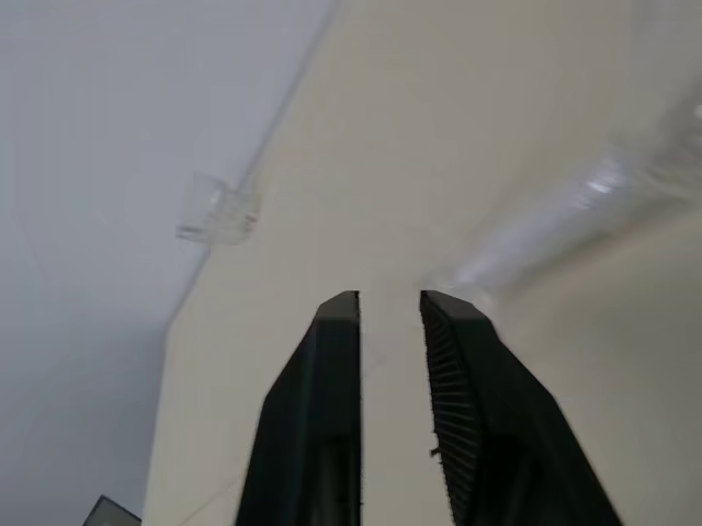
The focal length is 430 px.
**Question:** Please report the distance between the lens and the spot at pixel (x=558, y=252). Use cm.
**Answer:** Around 16.3 centimetres.

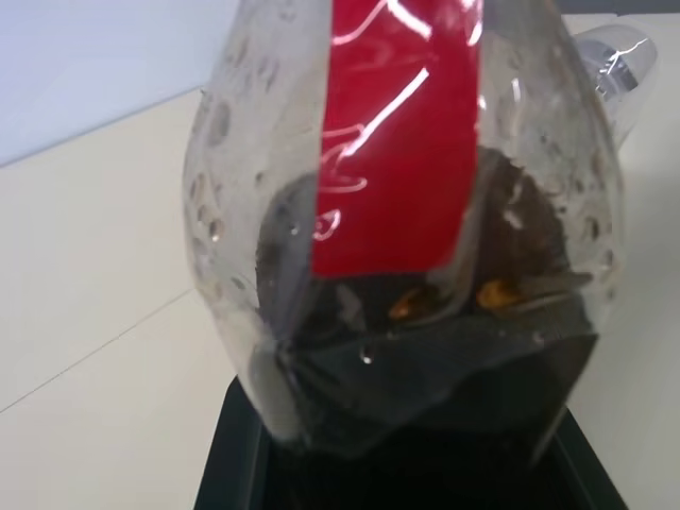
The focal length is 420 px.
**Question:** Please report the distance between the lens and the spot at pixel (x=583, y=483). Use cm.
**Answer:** Around 5.8 centimetres.

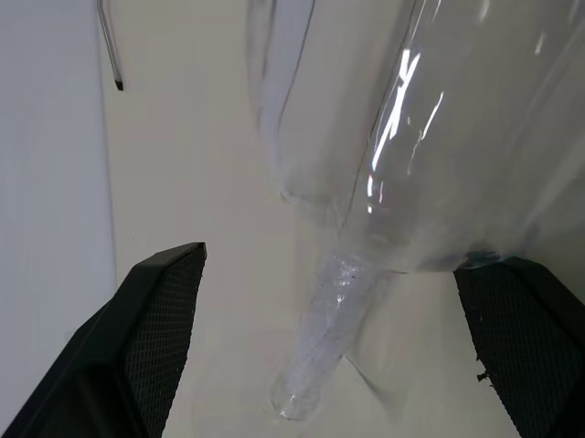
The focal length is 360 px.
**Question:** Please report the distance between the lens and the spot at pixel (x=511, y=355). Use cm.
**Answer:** Around 7.4 centimetres.

